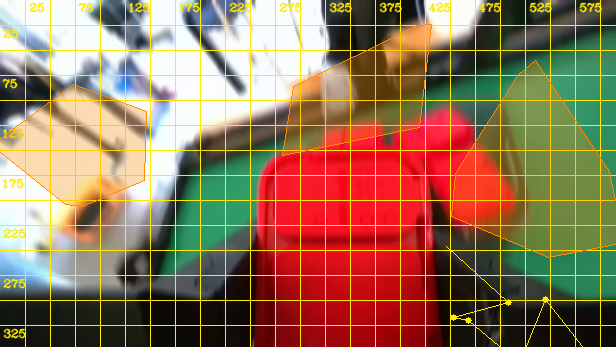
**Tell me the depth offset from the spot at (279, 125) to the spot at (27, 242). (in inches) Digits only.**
76

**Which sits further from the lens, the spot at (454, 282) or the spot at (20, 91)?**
spot at (20, 91)

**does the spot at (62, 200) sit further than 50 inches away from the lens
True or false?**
True.

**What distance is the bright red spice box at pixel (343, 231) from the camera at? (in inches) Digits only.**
3

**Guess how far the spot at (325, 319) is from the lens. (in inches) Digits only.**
3

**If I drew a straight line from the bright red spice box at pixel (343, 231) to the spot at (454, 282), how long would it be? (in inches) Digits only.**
1

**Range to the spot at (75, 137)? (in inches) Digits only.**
114

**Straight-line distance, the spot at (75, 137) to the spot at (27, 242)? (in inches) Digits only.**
40

